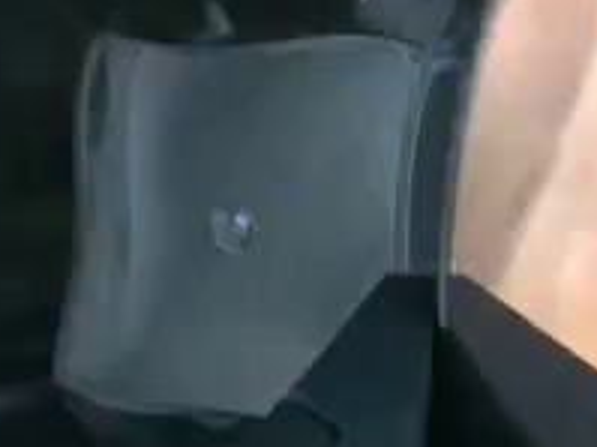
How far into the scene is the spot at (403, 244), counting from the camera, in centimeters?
14.7 centimeters, roughly.
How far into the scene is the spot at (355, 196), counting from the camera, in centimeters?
14.8 centimeters, roughly.
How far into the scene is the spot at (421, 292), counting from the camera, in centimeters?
10.1 centimeters, roughly.
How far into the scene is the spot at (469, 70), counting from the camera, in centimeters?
15.0 centimeters, roughly.
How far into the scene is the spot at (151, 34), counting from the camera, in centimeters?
15.5 centimeters, roughly.
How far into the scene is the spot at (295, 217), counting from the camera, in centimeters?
14.9 centimeters, roughly.
